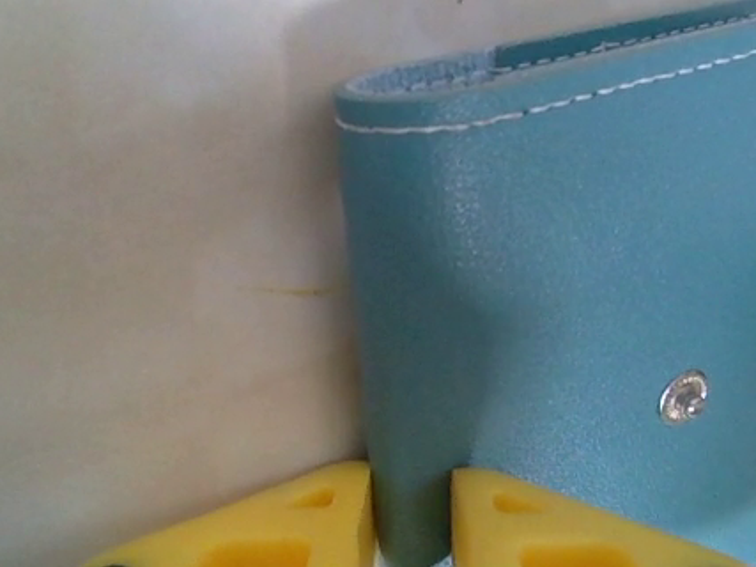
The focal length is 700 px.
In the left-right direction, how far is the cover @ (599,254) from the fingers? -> In the left-right direction, the cover is displaced from the claw by 2.2 cm to the right.
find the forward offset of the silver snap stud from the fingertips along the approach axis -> The fingertips would draw even with the silver snap stud after a forward move of 1.3 cm.
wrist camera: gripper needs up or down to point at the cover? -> For the jaws to point directly at the cover, the camera frame direction is up.
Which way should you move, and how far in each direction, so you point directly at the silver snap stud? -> In the wrist camera view, aligning the jaws with the silver snap stud takes a move of 4.0 cm to the right and 0.7 cm up.
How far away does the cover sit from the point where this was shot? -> In this image, the depth of the cover is roughly 8.3 cm.
